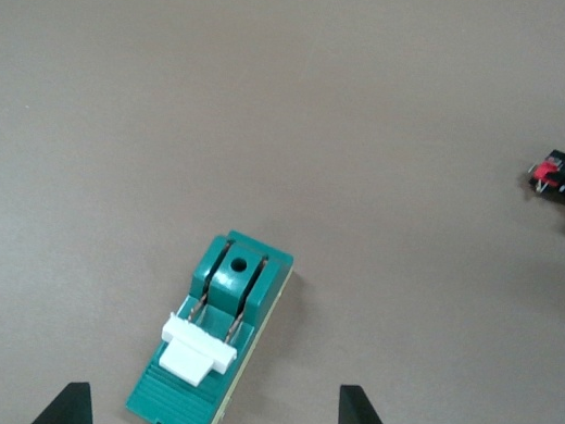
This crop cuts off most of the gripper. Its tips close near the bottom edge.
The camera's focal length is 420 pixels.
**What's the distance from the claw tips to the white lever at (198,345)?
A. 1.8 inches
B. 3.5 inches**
A. 1.8 inches

